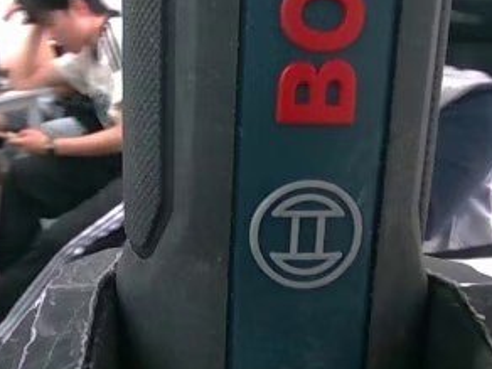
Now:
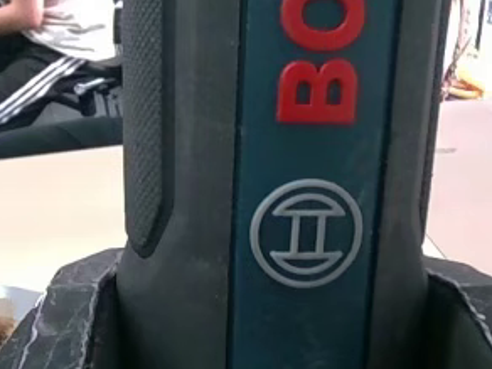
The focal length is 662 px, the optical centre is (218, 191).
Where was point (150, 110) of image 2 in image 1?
on the gripper
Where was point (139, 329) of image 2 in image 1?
on the gripper
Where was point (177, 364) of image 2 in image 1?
on the gripper
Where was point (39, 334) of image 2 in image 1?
on the gripper
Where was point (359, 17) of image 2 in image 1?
on the gripper
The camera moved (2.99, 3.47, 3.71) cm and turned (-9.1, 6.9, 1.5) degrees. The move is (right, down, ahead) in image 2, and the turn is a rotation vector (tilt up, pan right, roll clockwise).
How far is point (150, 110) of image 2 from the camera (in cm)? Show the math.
In image 1: it moves with the camera, so can't triangulate
Depth: about 6.7 cm
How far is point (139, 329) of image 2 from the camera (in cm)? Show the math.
In image 1: it moves with the camera, so can't triangulate
Depth: about 7.5 cm
